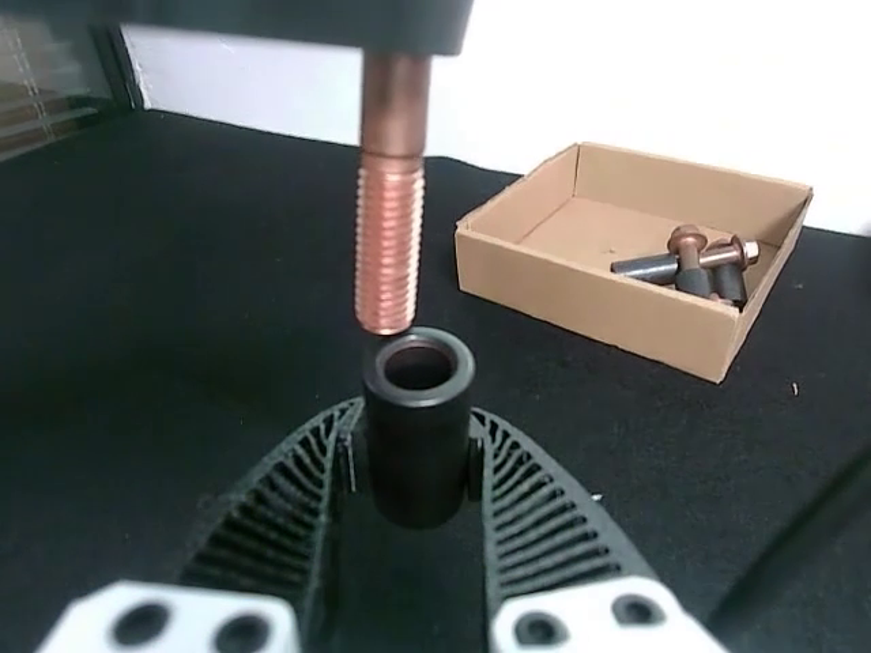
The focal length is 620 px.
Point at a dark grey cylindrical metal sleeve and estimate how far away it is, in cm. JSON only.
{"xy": [418, 374], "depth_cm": 11.7}
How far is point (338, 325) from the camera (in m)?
0.34
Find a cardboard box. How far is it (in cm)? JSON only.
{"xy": [566, 211], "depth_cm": 43.5}
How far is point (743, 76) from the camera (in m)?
0.39
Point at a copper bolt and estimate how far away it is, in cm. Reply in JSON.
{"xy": [388, 204], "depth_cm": 8.1}
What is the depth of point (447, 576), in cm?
22.3
